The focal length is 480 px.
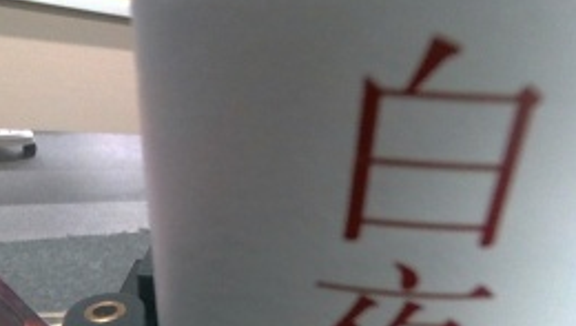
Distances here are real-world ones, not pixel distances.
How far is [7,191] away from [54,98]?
0.46 meters

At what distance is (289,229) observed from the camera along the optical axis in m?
0.05

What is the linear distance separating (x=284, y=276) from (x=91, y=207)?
5.496 ft

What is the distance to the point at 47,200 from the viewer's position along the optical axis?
154.3cm

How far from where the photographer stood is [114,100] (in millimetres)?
1378

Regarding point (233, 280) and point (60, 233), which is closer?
point (233, 280)

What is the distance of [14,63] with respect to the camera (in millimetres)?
1198

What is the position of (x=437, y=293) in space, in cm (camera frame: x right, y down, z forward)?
(1.6, 1.4, 5.1)

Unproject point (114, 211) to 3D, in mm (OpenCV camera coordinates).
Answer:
(-599, 167, 1604)

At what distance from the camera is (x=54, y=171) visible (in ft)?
5.65

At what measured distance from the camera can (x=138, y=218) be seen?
1609 mm

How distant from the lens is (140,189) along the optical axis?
1.78 meters

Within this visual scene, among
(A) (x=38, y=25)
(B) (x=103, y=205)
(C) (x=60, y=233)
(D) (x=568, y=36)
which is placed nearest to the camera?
(D) (x=568, y=36)

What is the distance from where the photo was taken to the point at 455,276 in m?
0.05

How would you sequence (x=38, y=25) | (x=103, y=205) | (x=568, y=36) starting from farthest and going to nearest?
(x=103, y=205) → (x=38, y=25) → (x=568, y=36)

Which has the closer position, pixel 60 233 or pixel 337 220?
pixel 337 220

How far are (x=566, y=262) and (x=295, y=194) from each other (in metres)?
0.03

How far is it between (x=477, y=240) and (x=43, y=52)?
137.1cm

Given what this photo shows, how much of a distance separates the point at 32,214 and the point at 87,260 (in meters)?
0.28

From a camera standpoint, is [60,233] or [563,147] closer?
[563,147]

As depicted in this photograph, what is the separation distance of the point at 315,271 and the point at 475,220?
0.054 ft

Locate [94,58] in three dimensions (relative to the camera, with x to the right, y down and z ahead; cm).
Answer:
(-52.7, -28.1, 129.2)

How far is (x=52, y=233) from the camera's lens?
1.40 metres
